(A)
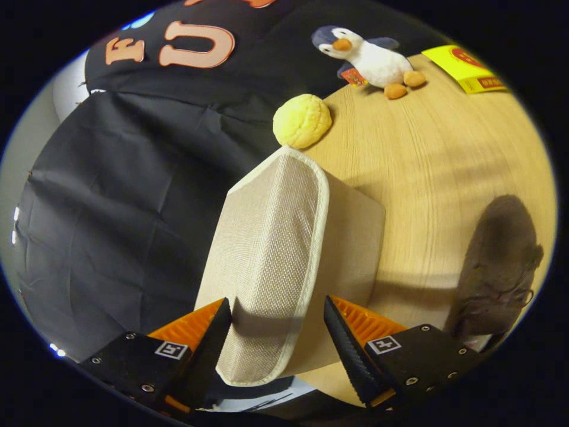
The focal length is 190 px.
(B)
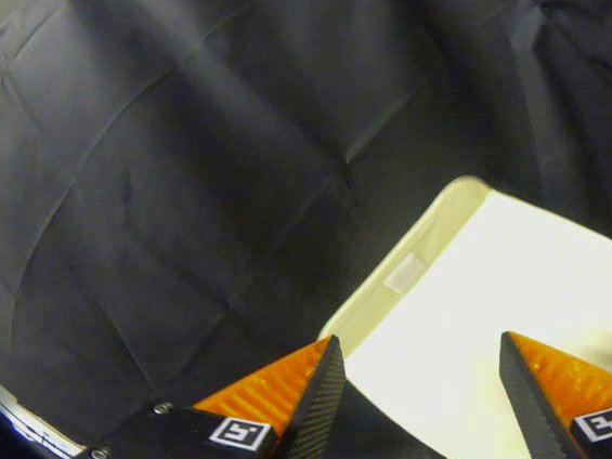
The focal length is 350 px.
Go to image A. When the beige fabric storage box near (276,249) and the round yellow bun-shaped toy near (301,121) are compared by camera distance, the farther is the round yellow bun-shaped toy.
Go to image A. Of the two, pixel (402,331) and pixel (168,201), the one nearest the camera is pixel (402,331).
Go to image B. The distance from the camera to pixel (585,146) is 62 centimetres.
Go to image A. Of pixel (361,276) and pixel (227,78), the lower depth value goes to pixel (361,276).
